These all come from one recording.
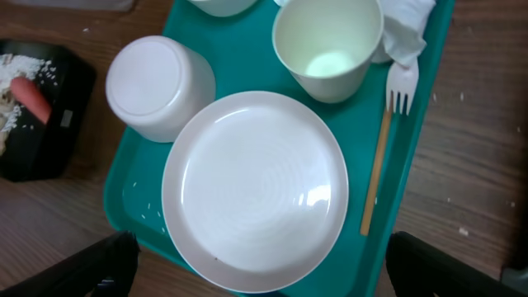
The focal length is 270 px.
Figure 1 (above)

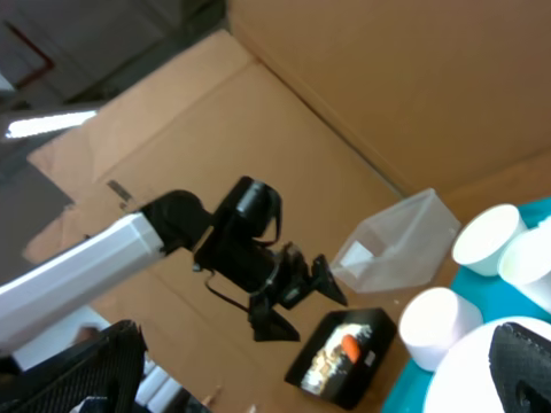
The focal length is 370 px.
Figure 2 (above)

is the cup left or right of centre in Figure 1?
left
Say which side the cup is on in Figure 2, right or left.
right
